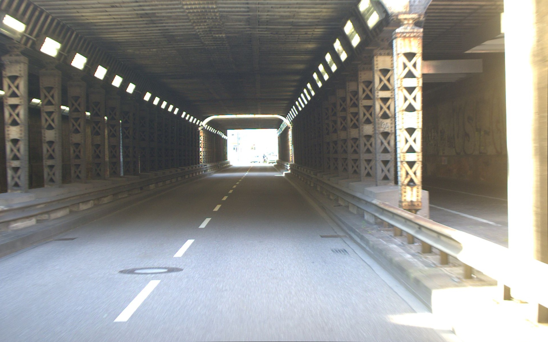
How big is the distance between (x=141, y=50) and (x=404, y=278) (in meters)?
18.3

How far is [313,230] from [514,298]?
1186cm

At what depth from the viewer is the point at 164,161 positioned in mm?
46622

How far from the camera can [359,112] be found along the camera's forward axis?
27521mm

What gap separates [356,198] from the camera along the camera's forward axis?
2354 cm

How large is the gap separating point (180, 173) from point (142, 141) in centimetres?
1160

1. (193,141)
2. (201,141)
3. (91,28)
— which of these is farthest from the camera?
(201,141)

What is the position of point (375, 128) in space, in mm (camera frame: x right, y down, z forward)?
(2540, -954, 24056)

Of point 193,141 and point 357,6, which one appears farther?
point 193,141

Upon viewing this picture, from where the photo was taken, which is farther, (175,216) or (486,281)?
(175,216)

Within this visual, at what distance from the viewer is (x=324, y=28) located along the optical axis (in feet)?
81.4

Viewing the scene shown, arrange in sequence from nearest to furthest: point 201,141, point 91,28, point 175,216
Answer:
1. point 91,28
2. point 175,216
3. point 201,141

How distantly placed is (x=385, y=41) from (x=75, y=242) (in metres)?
7.58

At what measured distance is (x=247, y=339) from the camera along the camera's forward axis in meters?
8.30

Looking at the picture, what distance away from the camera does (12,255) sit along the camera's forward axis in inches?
625

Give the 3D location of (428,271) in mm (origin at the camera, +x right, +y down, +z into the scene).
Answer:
(1837, 1216, 11469)

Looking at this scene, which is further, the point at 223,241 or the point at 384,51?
the point at 384,51

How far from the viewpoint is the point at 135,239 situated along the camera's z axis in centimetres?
1908

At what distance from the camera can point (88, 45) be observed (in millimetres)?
25881

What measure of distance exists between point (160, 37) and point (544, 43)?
18392 millimetres

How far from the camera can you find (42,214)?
19.6m

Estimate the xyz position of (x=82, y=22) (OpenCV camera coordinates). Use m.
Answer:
(-4.46, -3.38, 22.93)

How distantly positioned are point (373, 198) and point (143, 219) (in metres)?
7.45
